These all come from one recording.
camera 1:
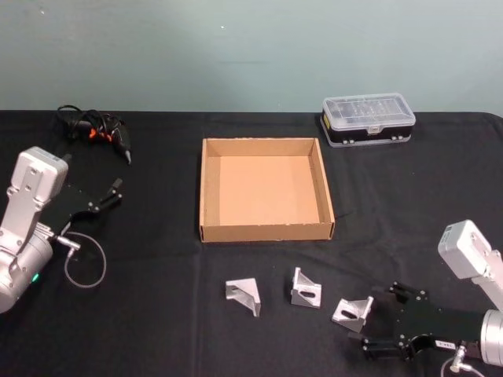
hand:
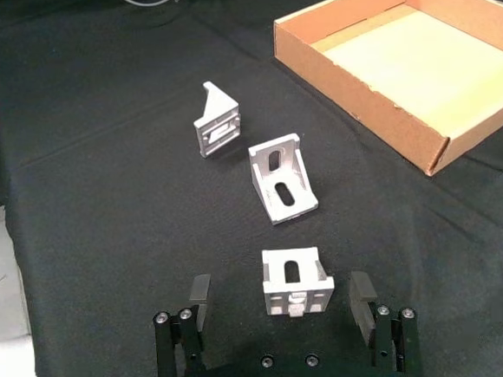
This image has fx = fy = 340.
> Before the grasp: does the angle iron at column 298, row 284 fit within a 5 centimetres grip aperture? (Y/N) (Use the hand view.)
Y.
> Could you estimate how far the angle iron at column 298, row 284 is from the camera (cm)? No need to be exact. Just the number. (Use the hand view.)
17
